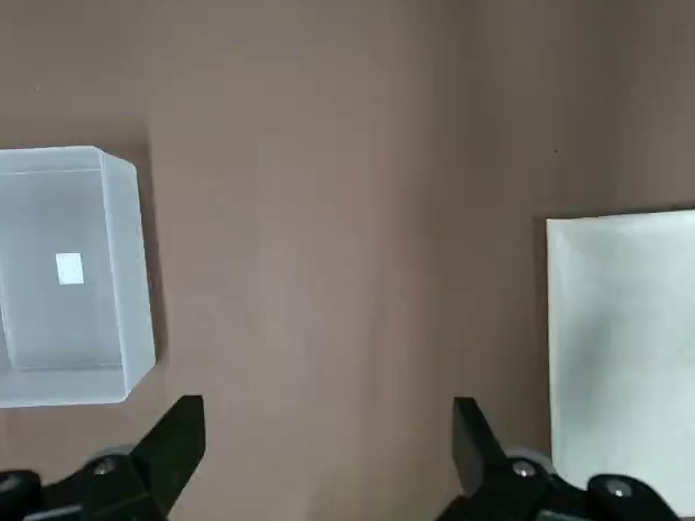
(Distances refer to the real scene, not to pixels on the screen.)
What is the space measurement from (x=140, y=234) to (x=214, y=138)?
173mm

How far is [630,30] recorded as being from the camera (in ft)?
1.93

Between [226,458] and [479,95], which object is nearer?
[479,95]

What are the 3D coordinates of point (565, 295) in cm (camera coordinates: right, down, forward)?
(31.9, 5.1, 62.8)

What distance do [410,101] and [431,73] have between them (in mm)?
47

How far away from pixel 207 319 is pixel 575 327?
1.782 ft

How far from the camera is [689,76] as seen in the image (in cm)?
59.2

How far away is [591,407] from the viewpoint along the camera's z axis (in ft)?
2.12

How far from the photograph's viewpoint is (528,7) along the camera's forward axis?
1.924 feet

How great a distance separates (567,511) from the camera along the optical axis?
0.09 metres

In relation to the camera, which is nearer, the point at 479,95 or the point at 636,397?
the point at 479,95

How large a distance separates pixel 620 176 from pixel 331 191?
412 millimetres

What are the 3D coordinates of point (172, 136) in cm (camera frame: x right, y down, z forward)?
(-24.7, -17.5, 61.4)

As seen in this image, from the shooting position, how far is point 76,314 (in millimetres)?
645

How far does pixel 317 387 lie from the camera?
654 millimetres

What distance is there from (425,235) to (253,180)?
25.6 cm

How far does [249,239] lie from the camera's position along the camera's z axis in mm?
629

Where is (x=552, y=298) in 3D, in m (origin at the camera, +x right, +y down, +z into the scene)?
(0.299, 0.056, 0.628)

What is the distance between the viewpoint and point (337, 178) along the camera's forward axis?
0.62 m

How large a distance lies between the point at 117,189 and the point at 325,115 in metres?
0.29
